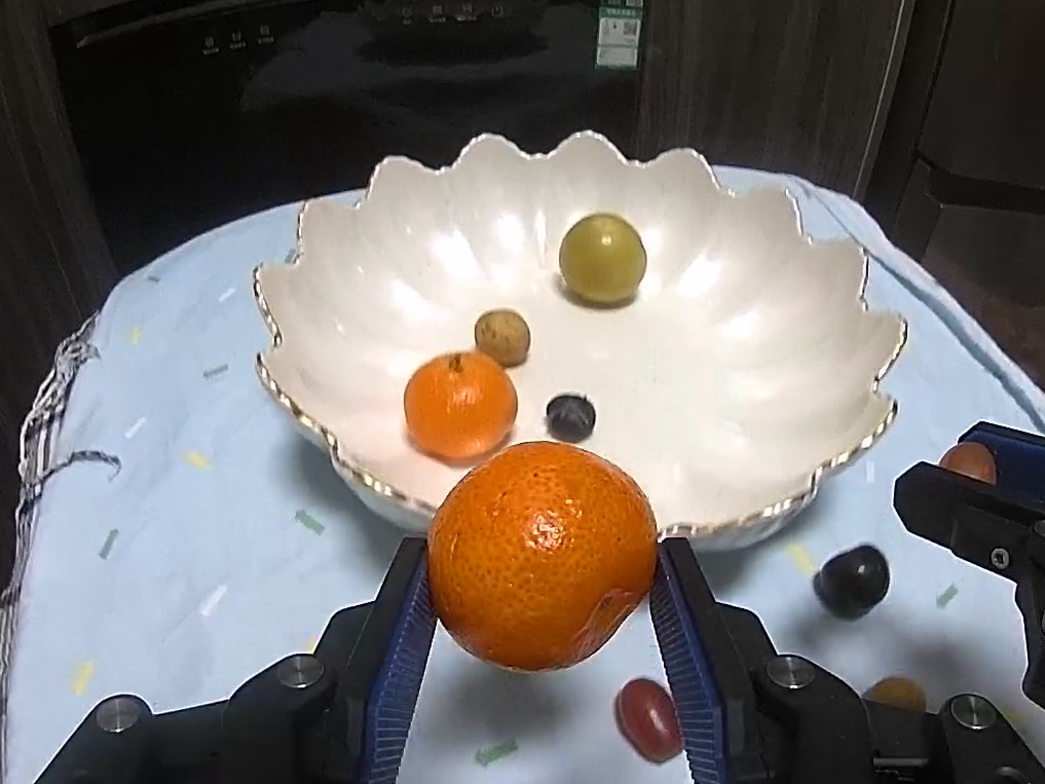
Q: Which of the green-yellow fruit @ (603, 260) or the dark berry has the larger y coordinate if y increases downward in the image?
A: the dark berry
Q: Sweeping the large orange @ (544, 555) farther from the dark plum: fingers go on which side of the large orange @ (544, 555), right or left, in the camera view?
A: right
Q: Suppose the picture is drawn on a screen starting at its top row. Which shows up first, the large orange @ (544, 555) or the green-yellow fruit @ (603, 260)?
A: the green-yellow fruit
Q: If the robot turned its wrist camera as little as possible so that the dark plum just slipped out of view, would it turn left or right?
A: left
